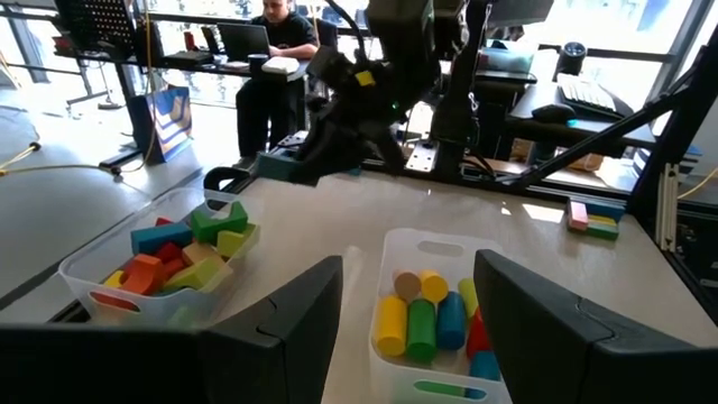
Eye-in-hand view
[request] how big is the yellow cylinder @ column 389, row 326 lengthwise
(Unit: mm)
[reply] 63 mm
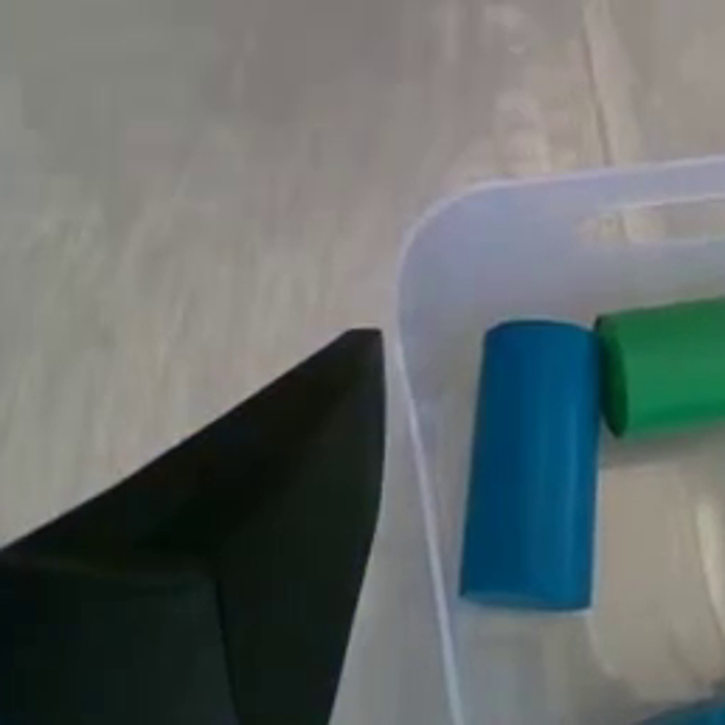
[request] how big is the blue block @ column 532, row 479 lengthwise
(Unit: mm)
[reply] 61 mm
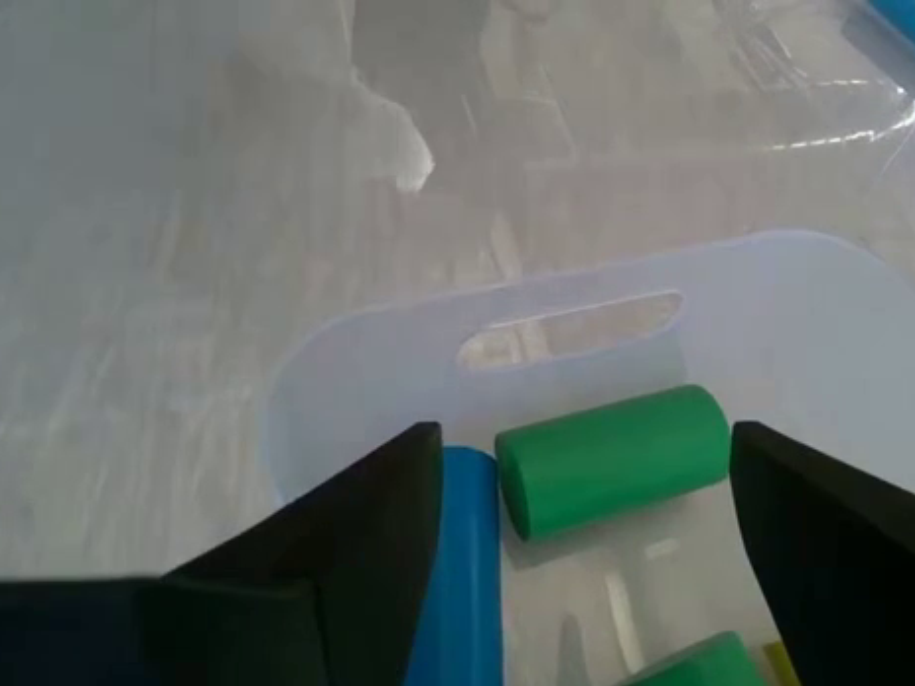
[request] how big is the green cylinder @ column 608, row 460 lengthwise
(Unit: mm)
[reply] 63 mm
